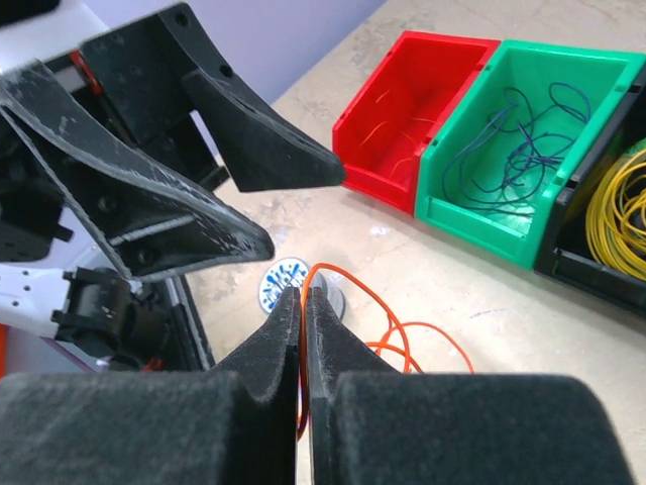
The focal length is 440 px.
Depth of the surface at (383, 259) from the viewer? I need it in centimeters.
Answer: The surface at (383, 259) sits about 47.1 centimeters away.
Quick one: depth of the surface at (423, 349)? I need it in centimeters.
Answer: Depth: 40.6 centimeters.
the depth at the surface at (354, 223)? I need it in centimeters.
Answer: Roughly 51.1 centimeters from the viewpoint.
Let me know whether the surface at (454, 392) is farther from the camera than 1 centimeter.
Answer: Yep
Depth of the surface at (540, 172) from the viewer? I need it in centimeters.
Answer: Estimated at 42.1 centimeters.
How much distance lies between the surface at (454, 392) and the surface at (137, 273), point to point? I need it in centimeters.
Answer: It comes to 19.5 centimeters.
